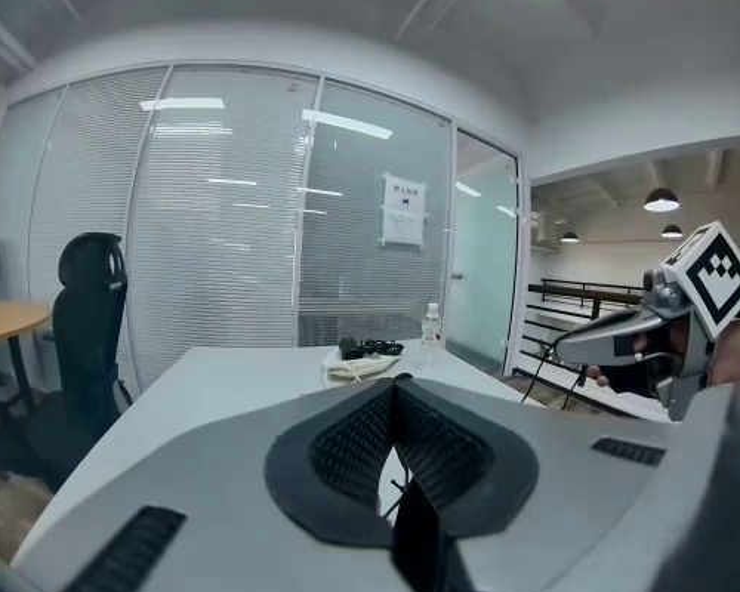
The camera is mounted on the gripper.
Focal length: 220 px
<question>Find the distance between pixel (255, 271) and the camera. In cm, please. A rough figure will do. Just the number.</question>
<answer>125</answer>
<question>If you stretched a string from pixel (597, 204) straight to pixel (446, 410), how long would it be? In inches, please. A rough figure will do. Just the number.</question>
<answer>152</answer>
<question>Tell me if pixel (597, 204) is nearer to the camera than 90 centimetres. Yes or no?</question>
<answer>no</answer>
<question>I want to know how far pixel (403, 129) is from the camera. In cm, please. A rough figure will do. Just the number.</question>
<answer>138</answer>
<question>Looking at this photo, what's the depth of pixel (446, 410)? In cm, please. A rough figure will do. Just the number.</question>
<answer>8</answer>
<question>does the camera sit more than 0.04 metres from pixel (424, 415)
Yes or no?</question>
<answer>yes</answer>
